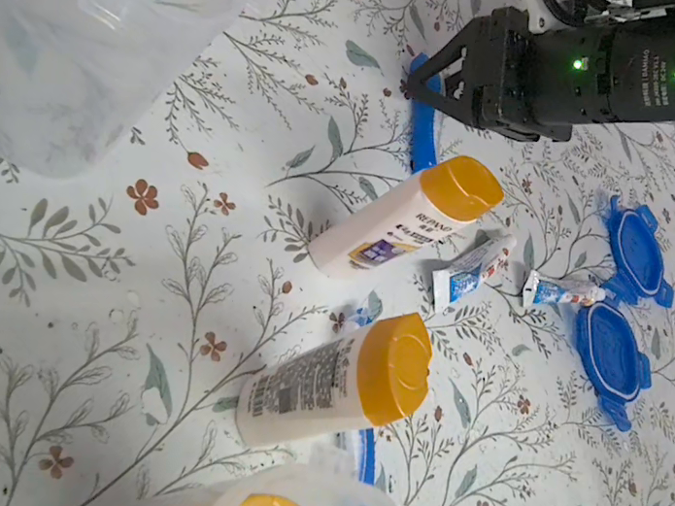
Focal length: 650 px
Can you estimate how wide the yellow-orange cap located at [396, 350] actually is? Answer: About 1.1 in
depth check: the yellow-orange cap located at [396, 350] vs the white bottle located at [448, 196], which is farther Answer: The white bottle
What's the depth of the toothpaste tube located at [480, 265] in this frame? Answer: About 17.9 in
